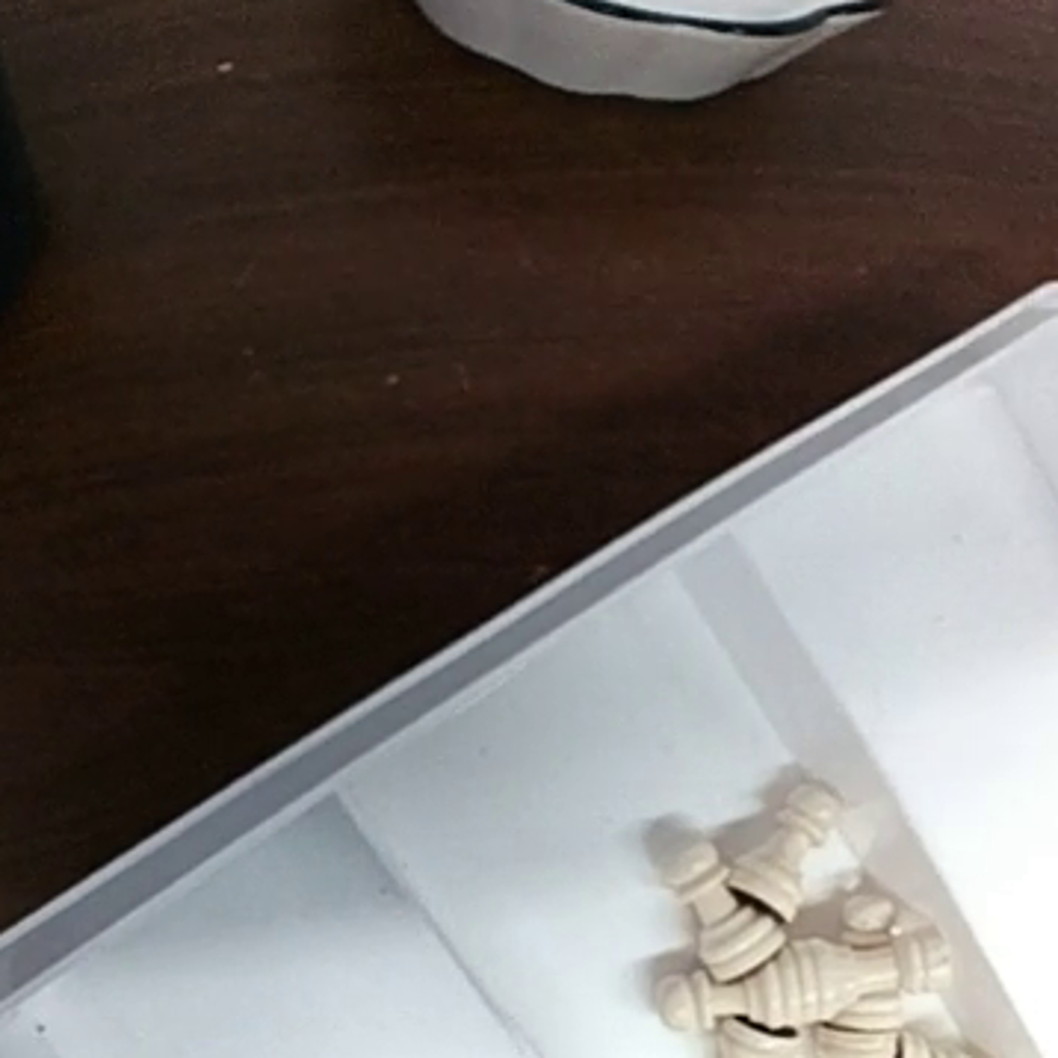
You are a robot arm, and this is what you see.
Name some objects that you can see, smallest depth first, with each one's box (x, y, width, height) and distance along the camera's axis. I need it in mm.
white chess piece: [656, 931, 284, 100], 187 mm
white chess piece: [662, 839, 124, 142], 189 mm
white chess piece: [730, 783, 112, 139], 190 mm

